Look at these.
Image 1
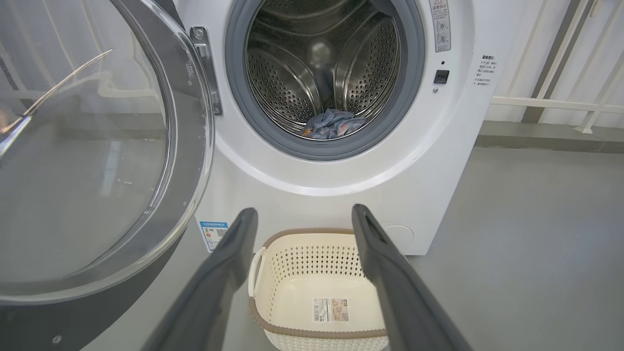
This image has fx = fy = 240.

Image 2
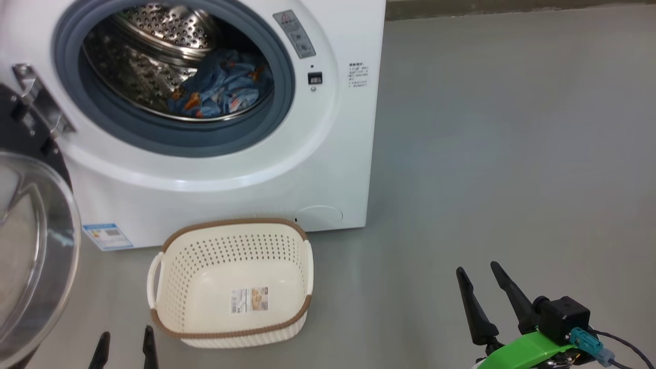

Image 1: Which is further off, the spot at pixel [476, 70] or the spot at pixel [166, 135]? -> the spot at pixel [476, 70]
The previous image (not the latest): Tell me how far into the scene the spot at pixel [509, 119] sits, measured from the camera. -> 130.8 cm
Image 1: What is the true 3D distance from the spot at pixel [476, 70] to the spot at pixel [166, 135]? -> 45.5 cm
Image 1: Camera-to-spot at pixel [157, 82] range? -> 25.8 cm
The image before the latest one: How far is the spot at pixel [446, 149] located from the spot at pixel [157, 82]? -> 46.1 cm
